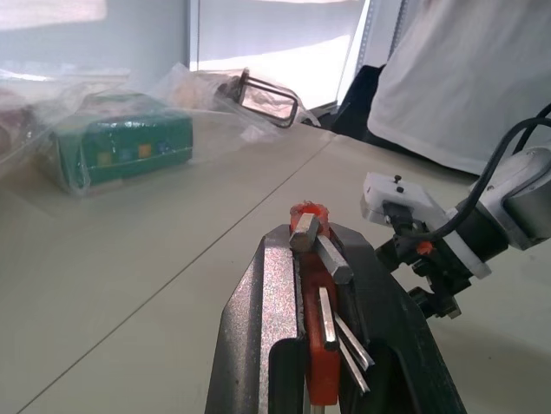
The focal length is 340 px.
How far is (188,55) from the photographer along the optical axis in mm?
1007

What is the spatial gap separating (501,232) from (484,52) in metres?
0.468

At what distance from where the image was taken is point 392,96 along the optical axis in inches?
27.21

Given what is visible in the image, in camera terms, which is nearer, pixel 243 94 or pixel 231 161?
pixel 231 161

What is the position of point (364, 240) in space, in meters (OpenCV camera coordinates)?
(0.021, 0.008, 0.083)

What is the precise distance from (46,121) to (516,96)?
0.686 m

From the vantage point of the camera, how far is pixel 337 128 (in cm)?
81.1

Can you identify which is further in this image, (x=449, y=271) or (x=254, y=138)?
(x=254, y=138)

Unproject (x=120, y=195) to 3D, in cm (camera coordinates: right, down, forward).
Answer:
(-18.8, -1.4, 41.6)

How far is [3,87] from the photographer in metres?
0.395

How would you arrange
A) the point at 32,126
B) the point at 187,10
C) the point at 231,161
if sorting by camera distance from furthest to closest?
the point at 187,10 > the point at 231,161 > the point at 32,126

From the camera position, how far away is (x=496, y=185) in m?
0.249

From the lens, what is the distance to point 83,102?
423 millimetres

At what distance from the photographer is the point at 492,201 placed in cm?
24.3

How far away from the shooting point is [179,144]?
487 mm

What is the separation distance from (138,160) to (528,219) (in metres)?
0.413

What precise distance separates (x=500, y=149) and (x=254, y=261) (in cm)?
23.2
